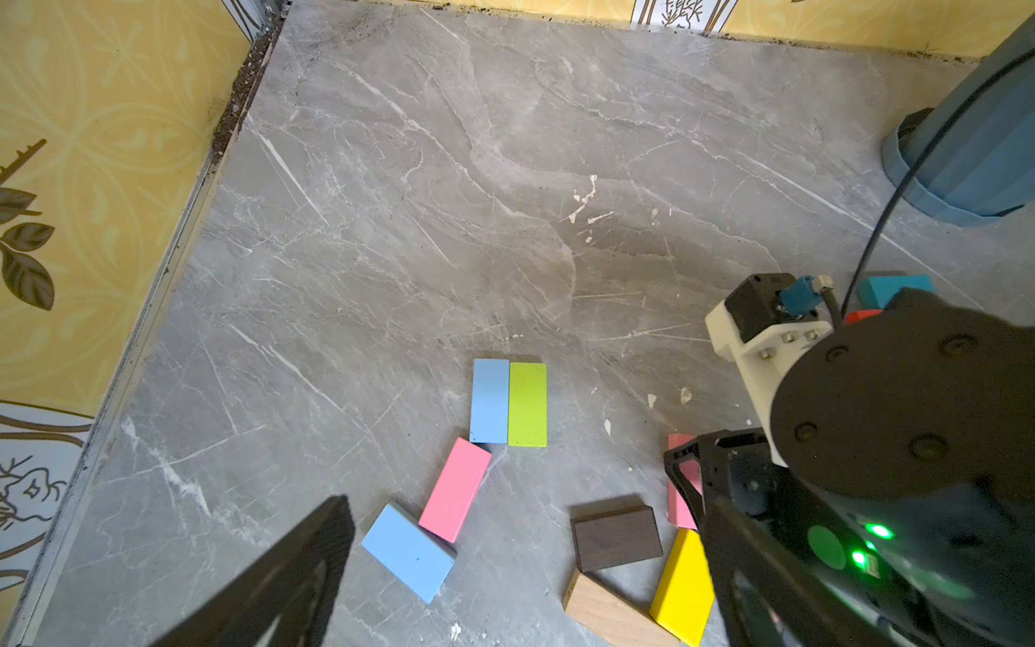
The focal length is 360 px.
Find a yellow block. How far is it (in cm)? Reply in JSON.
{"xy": [684, 596], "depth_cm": 24.5}
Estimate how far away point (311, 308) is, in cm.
31.6
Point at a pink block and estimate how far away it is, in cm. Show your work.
Location: (469, 459)
Endpoints: (437, 481), (473, 498)
Span in pixels = sqrt((473 - 437)^2 + (498 - 481)^2) = 40 px
Real span: about 2.8 cm
Depth = focal length * real span / span in pixels = 360 * 2.8 / 40 = 25.2 cm
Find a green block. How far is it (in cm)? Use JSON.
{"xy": [526, 419], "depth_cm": 27.9}
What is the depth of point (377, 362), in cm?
30.3
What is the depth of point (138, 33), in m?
0.329
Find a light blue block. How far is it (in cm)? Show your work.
Location: (415, 556)
Endpoints: (374, 523), (443, 580)
Span in pixels = sqrt((443 - 374)^2 + (580 - 523)^2) = 89 px
Real span: about 6.0 cm
Depth = focal length * real span / span in pixels = 360 * 6.0 / 89 = 24.3 cm
